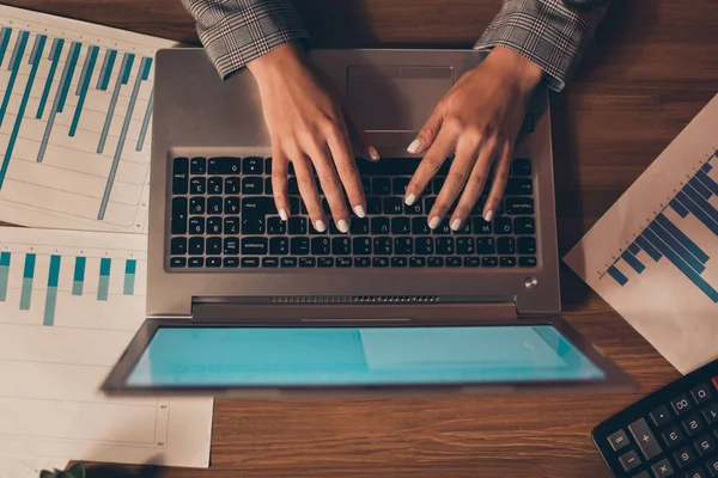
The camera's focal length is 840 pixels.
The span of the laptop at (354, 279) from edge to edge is 31 cm.
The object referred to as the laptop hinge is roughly 28 cm long.
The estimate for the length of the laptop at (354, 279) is 45 cm.
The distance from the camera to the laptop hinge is 74 cm.
